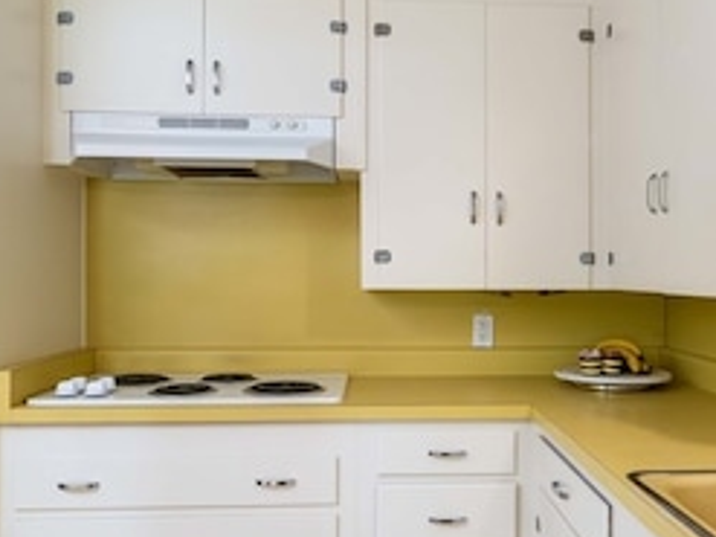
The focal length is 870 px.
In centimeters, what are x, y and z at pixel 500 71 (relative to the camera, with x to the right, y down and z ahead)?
(48, -64, 279)

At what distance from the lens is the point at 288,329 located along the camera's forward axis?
3.14 m

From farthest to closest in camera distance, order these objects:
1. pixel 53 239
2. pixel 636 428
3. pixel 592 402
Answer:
pixel 53 239 → pixel 592 402 → pixel 636 428

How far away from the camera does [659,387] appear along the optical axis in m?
2.71

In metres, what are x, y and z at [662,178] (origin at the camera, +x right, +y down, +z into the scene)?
(0.79, -0.23, 2.15)

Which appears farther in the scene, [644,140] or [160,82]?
[160,82]

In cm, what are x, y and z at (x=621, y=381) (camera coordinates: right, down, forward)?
(84, 36, 264)

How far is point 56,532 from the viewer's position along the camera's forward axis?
8.36 feet

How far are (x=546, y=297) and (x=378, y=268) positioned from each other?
674 mm

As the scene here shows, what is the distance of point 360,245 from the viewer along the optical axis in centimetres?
300

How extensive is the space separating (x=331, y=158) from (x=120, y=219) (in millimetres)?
840

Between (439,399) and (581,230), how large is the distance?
736mm

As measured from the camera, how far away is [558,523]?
203 cm

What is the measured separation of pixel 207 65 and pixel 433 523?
1561mm

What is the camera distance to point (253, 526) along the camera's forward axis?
2506 mm

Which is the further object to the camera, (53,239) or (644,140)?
(53,239)

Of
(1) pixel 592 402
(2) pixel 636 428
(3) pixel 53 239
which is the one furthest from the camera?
(3) pixel 53 239

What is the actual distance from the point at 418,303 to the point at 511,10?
106cm

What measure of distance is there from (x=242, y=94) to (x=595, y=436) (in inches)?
62.5

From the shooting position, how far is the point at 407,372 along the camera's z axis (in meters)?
3.11

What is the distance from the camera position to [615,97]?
2593mm

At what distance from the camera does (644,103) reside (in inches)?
90.5

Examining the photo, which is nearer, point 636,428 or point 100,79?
point 636,428
